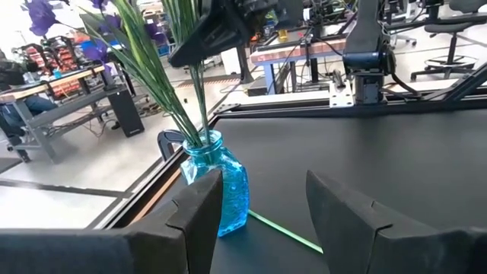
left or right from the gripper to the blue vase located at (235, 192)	Left
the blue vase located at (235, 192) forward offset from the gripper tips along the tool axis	154 millimetres
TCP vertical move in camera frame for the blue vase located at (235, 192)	Down
